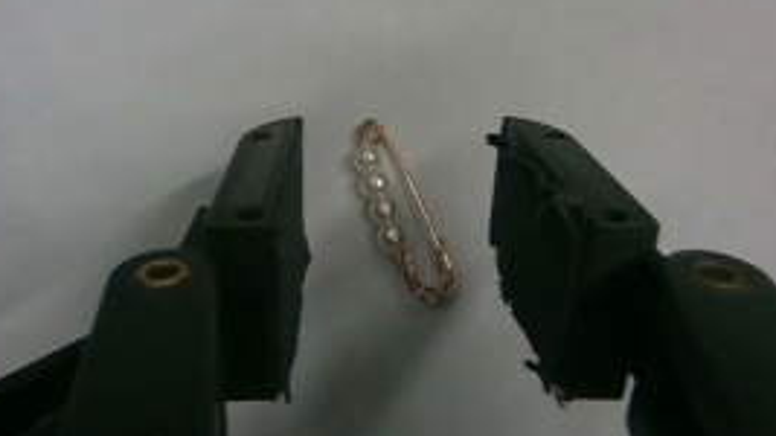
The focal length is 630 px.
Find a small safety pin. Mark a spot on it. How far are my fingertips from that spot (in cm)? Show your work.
Where the fingertips would meet: at (396, 190), depth ≈ 11.4 cm
Small safety pin: at (370, 135), depth ≈ 13.0 cm
Ahead = object depth - fingertip depth = 13.0 - 11.4 = 1.6 cm
Right of the fingertips ≈ -0.4 cm
Down from the fingertips ≈ -1.0 cm
Distance = √(ahead² + right² + down²) = √(1.6² + (-0.4)² + (-1.0)²) = 1.9 cm
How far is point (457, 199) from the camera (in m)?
0.126
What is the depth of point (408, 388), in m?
0.109
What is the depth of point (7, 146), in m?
0.121
